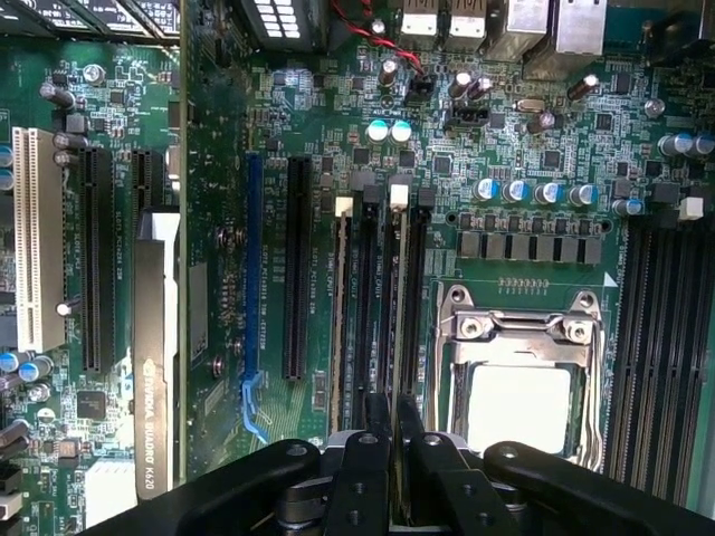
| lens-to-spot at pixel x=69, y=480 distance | 19.0 cm |
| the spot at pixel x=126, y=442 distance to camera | 19.0 cm |
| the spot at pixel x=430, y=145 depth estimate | 18.0 cm |
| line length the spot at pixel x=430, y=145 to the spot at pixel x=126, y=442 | 18.2 cm |
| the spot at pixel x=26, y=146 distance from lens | 16.2 cm |
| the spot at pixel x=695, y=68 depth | 18.1 cm |
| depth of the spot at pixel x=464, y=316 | 18.2 cm |
